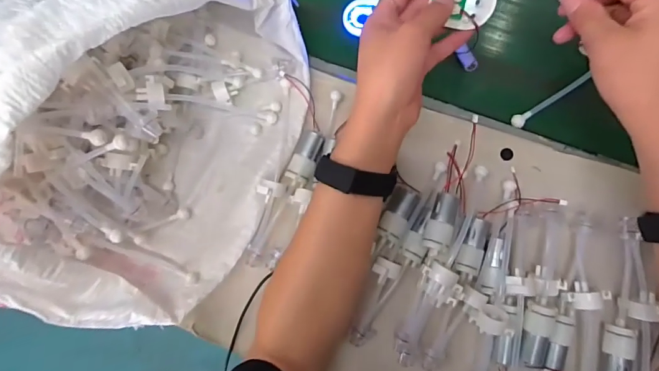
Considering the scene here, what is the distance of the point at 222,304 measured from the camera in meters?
0.45

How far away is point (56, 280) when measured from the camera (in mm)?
342

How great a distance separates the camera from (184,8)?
322 millimetres

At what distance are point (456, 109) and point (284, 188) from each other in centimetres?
21.2

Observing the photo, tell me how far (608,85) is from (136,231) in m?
0.47

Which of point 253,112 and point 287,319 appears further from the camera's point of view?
point 253,112

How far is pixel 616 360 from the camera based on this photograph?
1.242ft

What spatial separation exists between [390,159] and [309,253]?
107 millimetres

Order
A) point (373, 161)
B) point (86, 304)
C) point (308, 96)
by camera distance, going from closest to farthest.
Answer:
point (373, 161)
point (86, 304)
point (308, 96)

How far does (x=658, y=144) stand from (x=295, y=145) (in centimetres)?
32.1

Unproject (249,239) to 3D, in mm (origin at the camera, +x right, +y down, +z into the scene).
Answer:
(-89, 60, 435)

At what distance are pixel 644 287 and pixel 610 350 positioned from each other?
6.9 centimetres

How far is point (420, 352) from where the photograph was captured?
1.301 ft

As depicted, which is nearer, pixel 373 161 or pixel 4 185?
pixel 373 161

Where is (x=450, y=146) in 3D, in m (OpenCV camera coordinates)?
(0.133, -0.043, 0.431)

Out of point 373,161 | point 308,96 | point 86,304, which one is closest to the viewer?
point 373,161

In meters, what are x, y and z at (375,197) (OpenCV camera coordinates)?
(0.041, 0.010, 0.345)

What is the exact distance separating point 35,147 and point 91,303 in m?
0.15

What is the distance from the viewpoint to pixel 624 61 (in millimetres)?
296

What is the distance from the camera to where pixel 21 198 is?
389 millimetres

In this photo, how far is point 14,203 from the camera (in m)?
0.39

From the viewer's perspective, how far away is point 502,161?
1.398 ft
